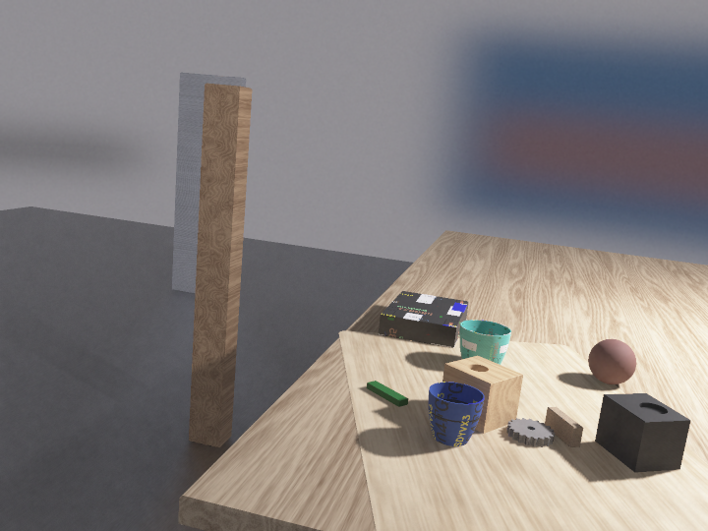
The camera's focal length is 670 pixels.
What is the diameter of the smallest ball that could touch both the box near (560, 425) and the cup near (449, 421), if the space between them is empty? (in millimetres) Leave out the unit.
106
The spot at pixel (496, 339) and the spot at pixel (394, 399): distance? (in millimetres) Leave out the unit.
208
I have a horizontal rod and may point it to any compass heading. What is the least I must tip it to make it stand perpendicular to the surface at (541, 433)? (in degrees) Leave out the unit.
89
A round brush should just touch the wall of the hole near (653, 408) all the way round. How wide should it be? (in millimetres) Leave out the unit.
30
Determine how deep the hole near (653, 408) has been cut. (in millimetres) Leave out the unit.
6
